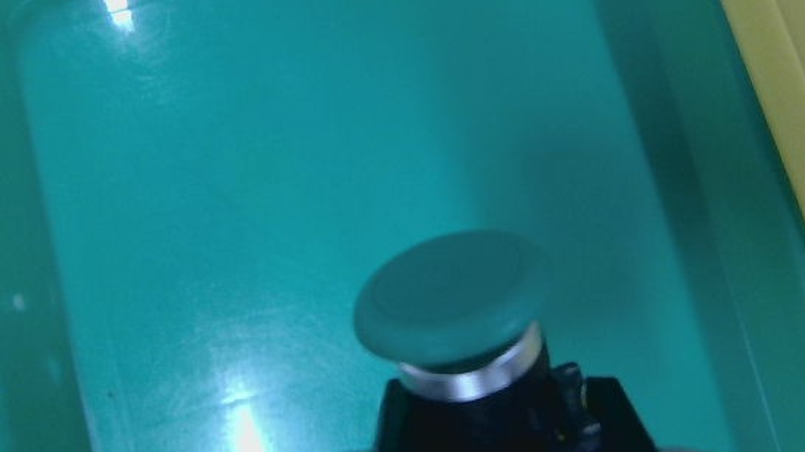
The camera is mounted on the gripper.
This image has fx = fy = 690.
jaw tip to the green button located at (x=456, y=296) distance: 4.3 centimeters.
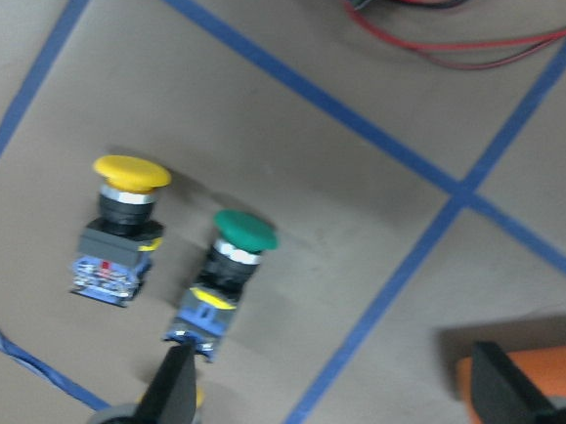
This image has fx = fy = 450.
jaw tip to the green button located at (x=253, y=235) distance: 9.7 centimeters.
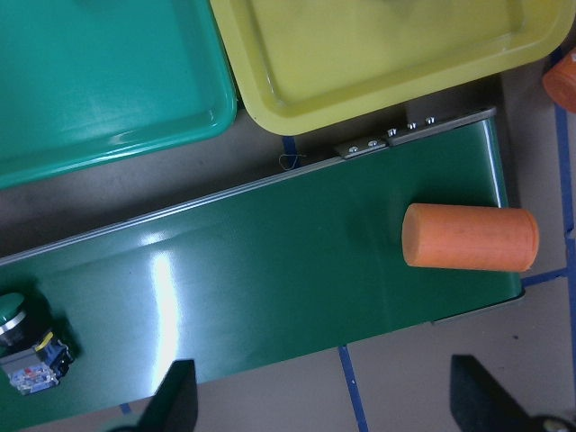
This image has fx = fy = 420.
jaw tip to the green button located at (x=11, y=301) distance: 28.2 centimeters.
